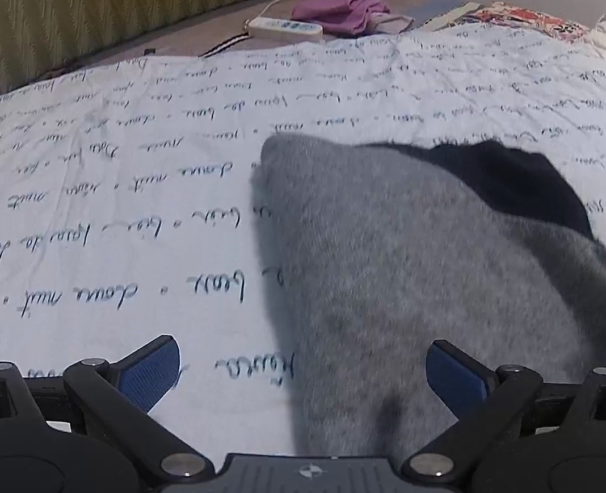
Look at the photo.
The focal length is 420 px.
Q1. Which is the more distant of pixel (417, 276) and pixel (287, 201)?
A1. Pixel (287, 201)

Q2. Work out how far pixel (21, 404) is from the camera's viewpoint.
A2. 68mm

Q3. Judging from the image, how far is pixel (148, 248) from pixel (417, 276)?
A3. 192mm

